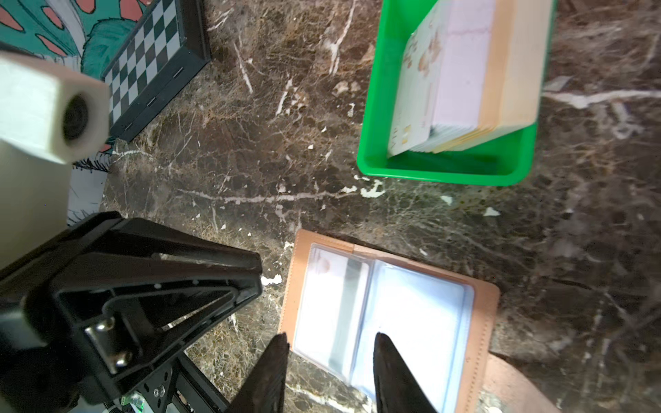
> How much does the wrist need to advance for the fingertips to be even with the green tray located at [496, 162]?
~9.0 centimeters
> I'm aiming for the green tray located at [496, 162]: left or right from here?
right
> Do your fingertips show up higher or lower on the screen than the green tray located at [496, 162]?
lower
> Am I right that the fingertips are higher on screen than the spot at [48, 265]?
no
